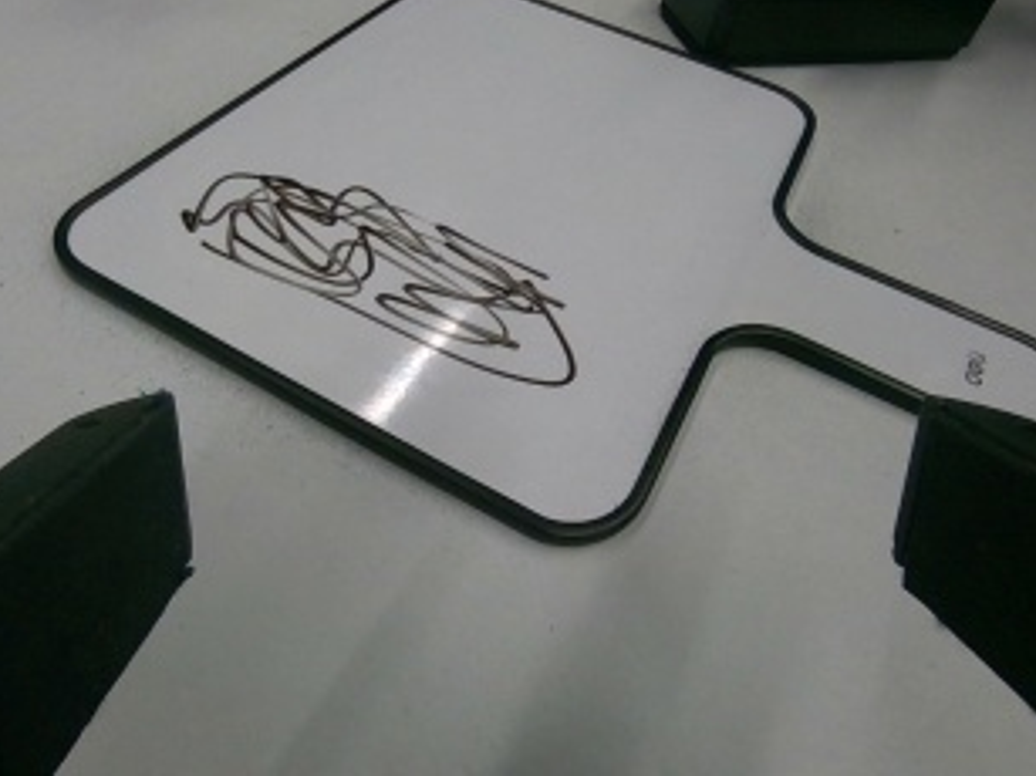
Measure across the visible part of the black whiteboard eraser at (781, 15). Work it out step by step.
Physical span ~ 12.8 cm
Edges: (663, 15), (983, 15)
Span in pixels = 983 - 663 = 320 px
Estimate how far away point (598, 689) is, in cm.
13.5
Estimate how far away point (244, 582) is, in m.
0.141
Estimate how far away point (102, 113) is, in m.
0.226
